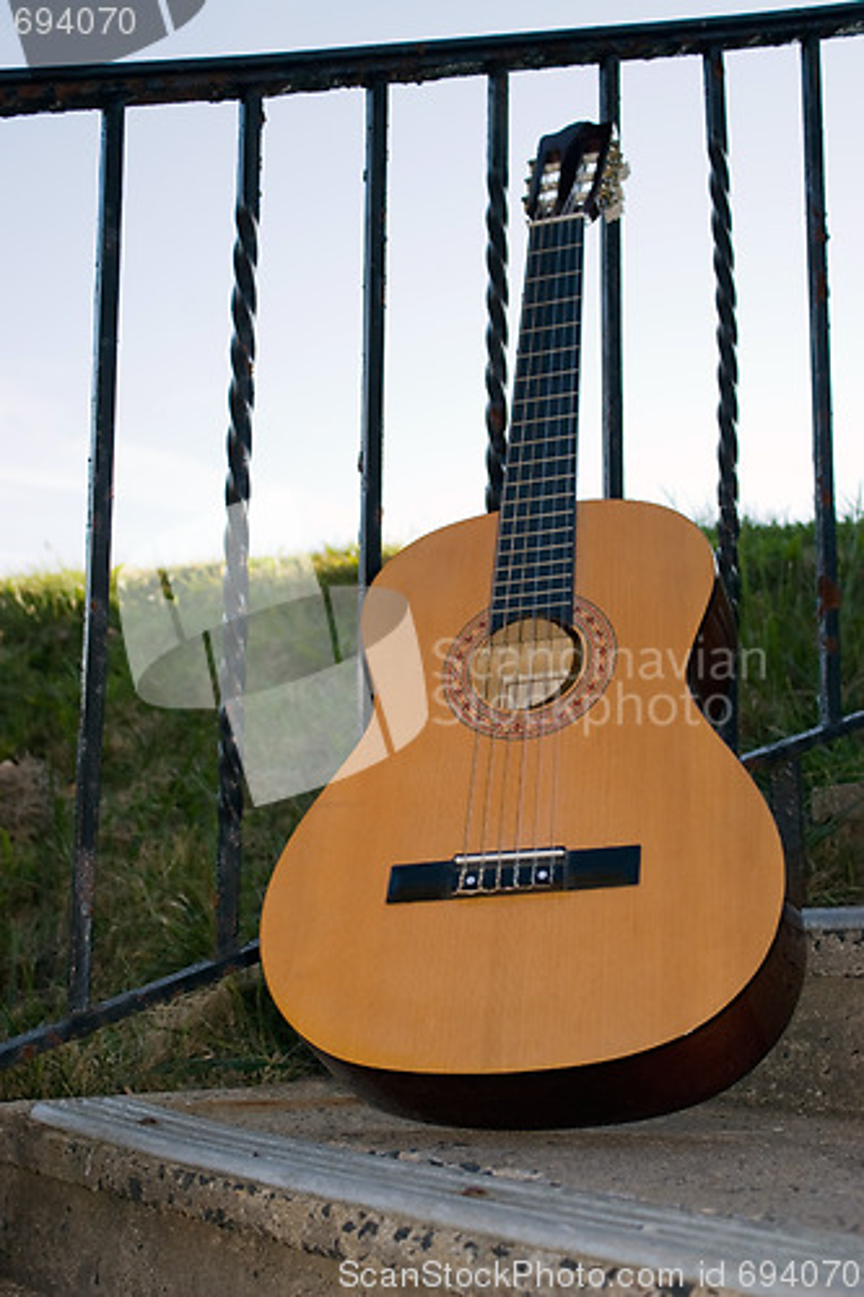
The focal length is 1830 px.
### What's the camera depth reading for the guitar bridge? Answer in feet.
5.1 feet

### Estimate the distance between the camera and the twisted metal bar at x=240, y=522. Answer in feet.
6.2 feet

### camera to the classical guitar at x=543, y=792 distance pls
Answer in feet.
5.3 feet

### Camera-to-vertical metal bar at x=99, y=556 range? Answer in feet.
5.9 feet

